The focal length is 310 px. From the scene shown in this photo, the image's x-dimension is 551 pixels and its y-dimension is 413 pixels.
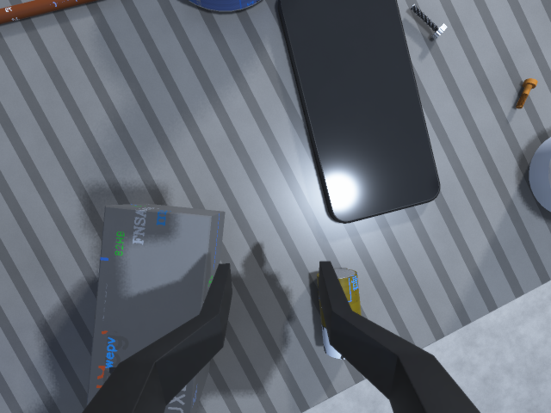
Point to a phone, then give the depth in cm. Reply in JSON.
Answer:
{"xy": [360, 106], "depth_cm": 20.4}

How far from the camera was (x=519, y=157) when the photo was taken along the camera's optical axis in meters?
0.218

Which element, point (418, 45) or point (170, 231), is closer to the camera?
point (170, 231)

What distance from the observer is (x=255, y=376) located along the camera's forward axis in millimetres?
215

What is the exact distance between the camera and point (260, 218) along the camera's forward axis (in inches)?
8.34

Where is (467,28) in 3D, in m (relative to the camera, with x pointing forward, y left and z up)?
(0.214, -0.132, 0.122)

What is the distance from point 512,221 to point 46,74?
1.087 feet

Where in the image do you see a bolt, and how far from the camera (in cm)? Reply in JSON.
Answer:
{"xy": [430, 22], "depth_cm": 20.7}

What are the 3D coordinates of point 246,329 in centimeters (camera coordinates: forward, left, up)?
(21.4, 2.0, -8.5)

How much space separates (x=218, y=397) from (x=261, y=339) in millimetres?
50

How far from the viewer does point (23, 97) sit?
8.04 inches

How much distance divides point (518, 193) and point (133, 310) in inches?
10.09

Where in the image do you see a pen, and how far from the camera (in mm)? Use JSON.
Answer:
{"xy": [36, 9], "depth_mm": 197}

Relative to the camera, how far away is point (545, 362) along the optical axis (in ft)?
3.796

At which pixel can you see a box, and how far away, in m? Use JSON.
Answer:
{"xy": [151, 285], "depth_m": 0.155}

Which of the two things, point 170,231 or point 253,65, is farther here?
point 253,65

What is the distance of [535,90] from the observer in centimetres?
21.7

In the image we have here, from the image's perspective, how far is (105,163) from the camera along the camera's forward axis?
0.207 meters

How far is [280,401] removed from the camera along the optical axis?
21.6 cm

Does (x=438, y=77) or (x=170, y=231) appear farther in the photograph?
(x=438, y=77)

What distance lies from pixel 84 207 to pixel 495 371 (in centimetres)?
146.3
